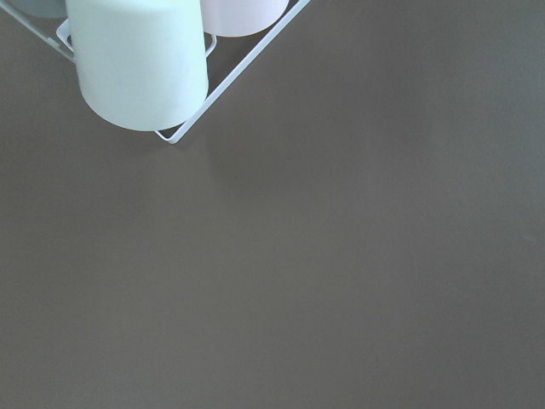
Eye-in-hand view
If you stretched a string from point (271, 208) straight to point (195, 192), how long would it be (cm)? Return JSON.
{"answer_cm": 6.5}
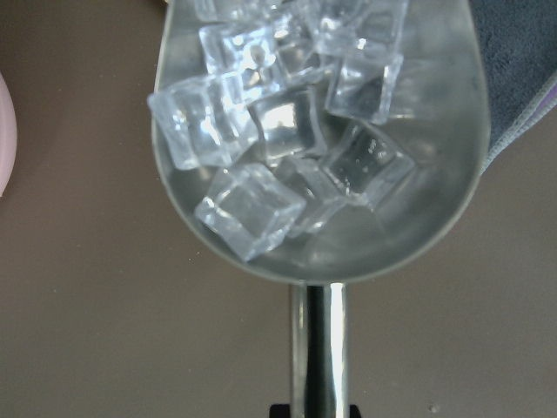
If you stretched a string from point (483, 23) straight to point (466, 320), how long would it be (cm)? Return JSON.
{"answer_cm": 20.2}
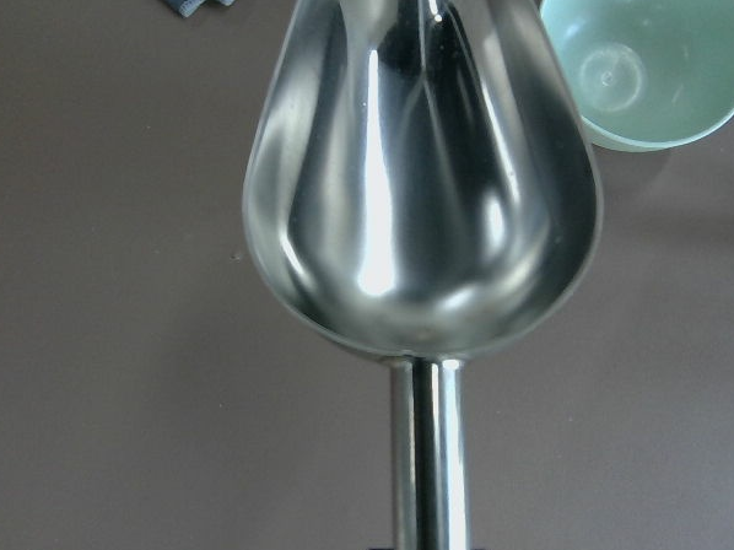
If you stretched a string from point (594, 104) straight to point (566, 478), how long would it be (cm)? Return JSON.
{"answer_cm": 24.3}
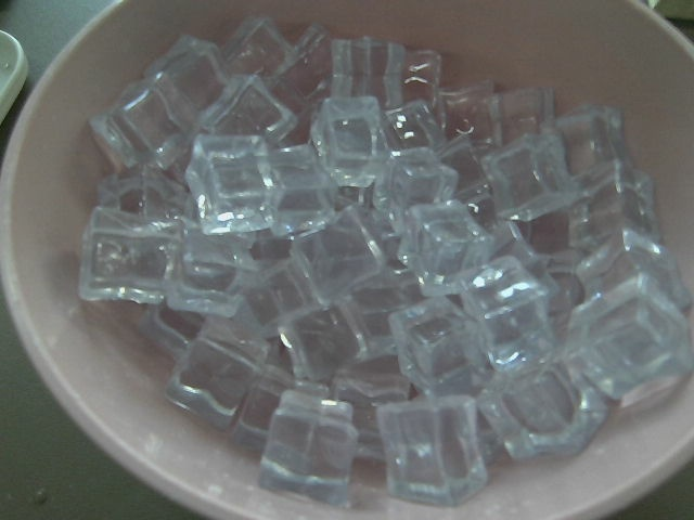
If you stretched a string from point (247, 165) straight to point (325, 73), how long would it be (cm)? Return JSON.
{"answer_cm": 5.3}
